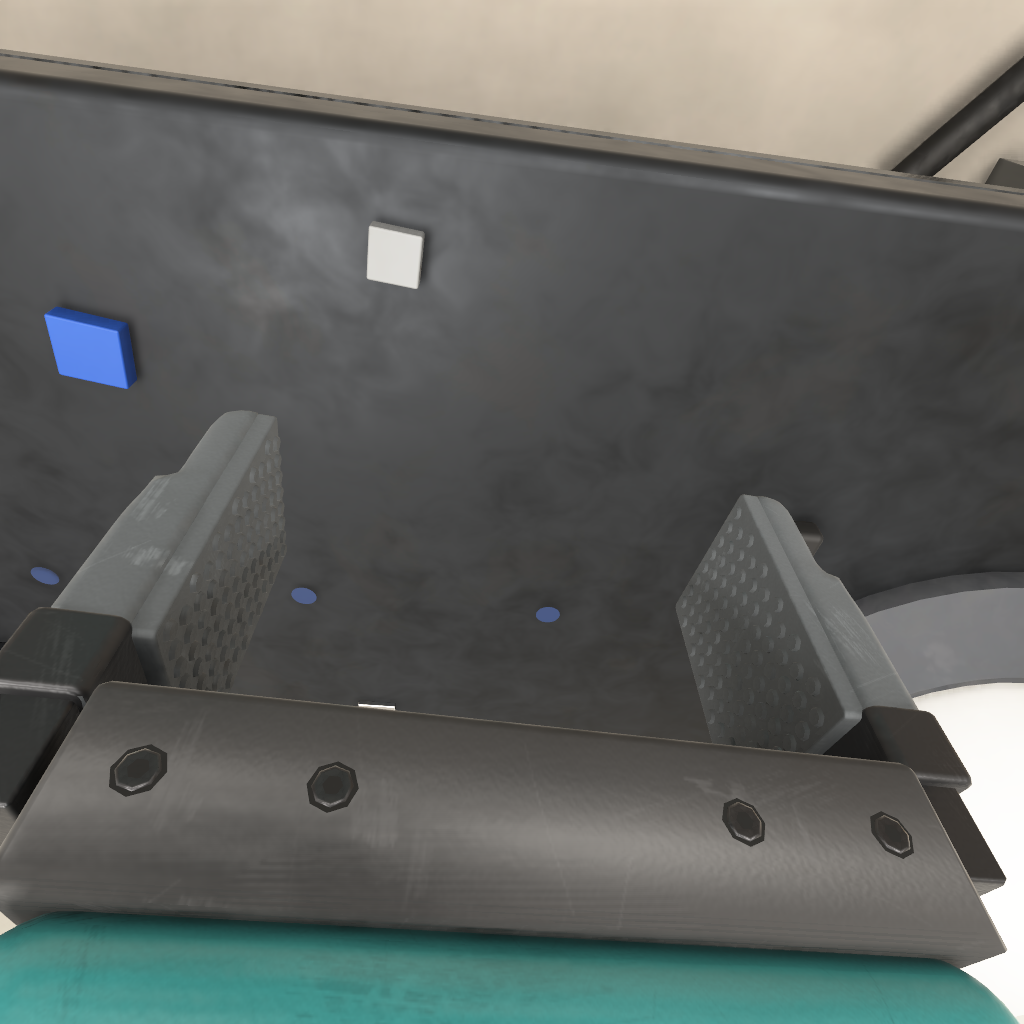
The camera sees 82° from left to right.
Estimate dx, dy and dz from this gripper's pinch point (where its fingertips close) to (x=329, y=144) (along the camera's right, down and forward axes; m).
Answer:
(-0.125, -0.258, 0.279)

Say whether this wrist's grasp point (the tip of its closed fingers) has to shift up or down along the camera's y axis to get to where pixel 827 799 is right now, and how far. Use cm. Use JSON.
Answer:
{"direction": "down", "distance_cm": 3.0}

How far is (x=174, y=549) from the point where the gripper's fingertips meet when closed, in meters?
0.066

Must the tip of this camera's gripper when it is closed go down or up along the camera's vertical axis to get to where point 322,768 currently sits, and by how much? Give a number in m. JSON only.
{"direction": "down", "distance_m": 0.023}

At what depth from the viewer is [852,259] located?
46.0cm

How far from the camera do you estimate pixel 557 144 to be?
1.383ft

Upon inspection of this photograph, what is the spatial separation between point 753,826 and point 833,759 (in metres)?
0.016

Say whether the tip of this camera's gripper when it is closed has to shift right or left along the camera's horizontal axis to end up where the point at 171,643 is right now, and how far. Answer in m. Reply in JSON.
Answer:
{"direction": "left", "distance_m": 0.044}

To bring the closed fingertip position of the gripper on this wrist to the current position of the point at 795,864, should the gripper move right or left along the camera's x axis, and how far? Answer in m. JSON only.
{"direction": "right", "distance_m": 0.031}

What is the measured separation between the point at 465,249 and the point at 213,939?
47.2 centimetres

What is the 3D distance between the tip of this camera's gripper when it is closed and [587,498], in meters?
0.495

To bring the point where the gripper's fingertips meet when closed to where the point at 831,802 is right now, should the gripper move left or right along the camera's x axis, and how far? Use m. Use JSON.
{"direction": "right", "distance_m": 0.038}

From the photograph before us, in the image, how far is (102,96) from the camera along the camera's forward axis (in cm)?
39.6

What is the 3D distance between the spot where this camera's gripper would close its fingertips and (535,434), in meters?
0.444

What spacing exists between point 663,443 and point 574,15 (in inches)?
33.02

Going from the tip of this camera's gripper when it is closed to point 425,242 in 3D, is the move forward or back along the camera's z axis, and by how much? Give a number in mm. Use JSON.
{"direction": "forward", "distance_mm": 322}

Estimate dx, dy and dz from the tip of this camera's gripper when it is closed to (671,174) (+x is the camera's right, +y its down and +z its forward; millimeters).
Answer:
(116, -245, 292)

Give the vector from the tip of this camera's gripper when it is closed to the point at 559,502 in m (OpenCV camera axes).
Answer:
(0.052, -0.013, 0.492)

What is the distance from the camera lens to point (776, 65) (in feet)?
3.293

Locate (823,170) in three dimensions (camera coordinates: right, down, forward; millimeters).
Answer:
(246, -270, 467)
